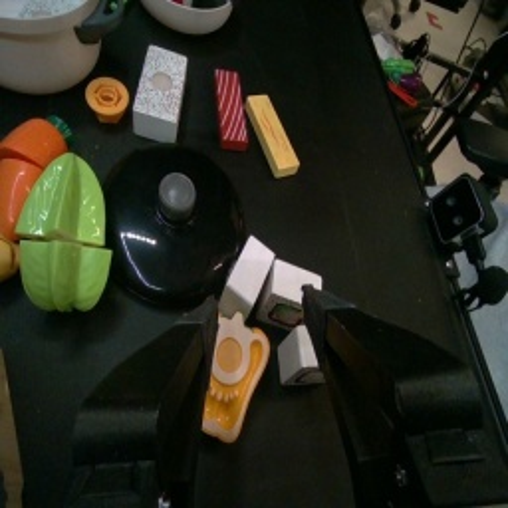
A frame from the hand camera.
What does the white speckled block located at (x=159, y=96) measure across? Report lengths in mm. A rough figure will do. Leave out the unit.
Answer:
38
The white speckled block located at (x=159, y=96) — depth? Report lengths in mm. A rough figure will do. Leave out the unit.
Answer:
280
